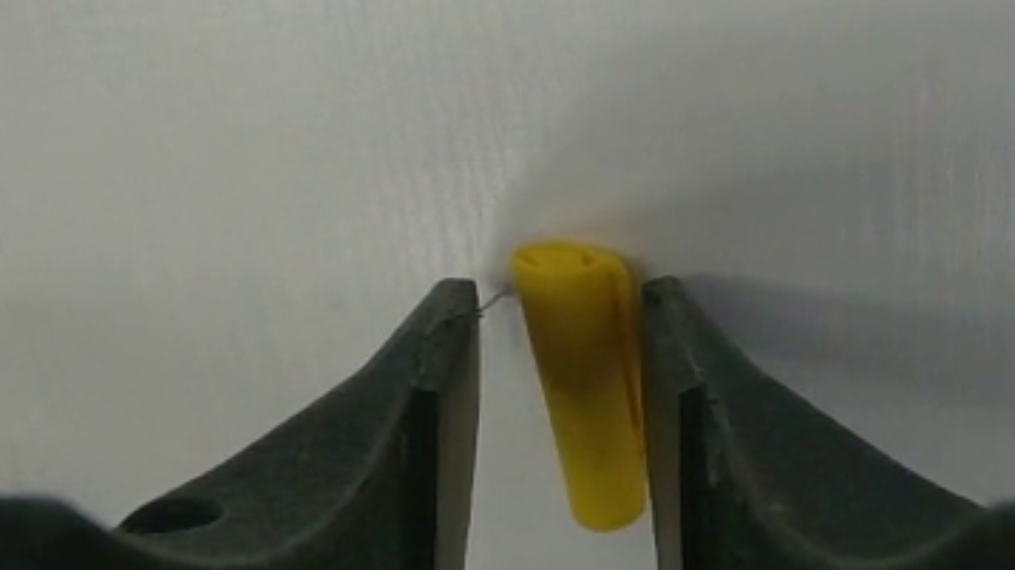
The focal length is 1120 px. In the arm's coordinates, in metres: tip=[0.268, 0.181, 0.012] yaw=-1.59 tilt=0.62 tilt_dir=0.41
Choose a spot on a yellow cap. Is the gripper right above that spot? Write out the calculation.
Yellow cap: pixel (579, 398)
Going straight down, the gripper lands at: (560, 303)
Offset right in the image ≈ 0.004 m
Offset up in the image ≈ -0.011 m
Image right, in the arm's axes = (cos(yaw), sin(yaw)) = (cos(-1.59), sin(-1.59)) = (-0.019, -1.000)
Image up, in the arm's axes = (-sin(yaw), cos(yaw)) = (1.000, -0.019)
Move = offset right * image right + offset up * image up = 0.004 * (-0.019, -1.000) + (-0.011) * (1.000, -0.019) = (-0.011, -0.004) m
New position = tip + move = (0.268, 0.181) + (-0.011, -0.004) = (0.257, 0.177) m
Length of the move = sqrt((-0.011)^2 + (-0.004)^2) = 0.012 m
Lined up (within 0.02 m)? 0.012 < 0.02, so yes
